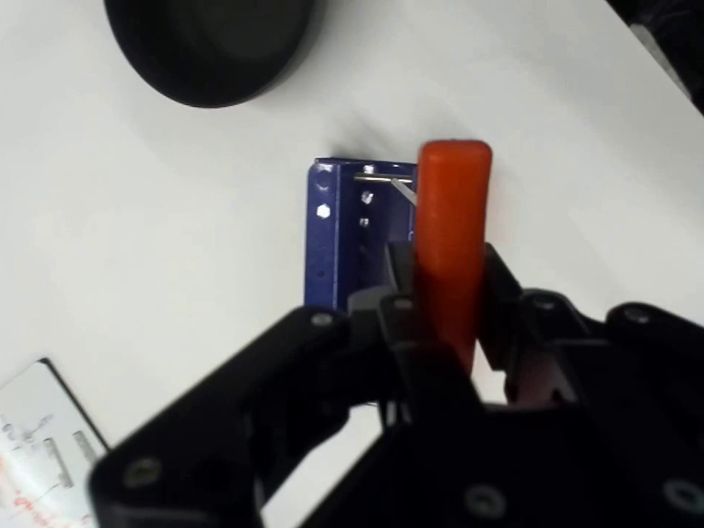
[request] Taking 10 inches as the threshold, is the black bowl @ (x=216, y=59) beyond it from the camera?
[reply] yes
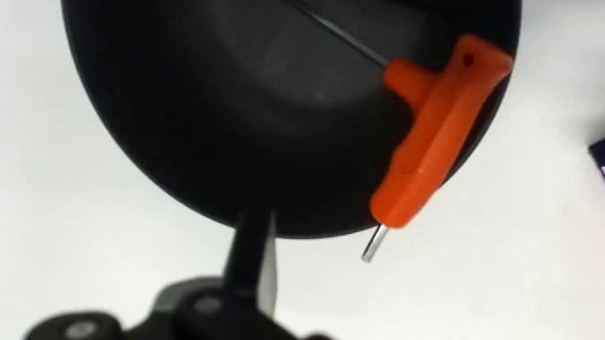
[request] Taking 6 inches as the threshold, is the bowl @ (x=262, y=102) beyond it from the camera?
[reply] yes
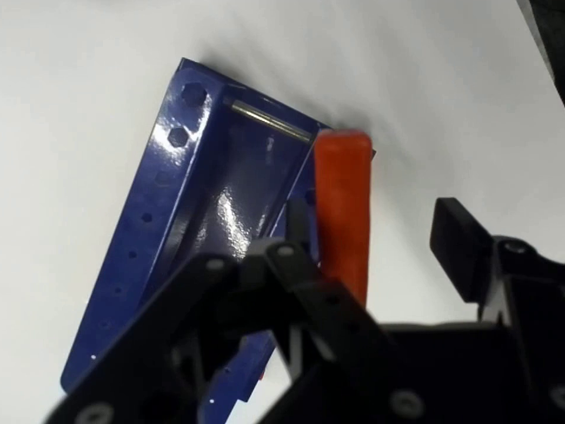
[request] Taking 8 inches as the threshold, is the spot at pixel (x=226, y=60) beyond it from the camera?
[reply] yes
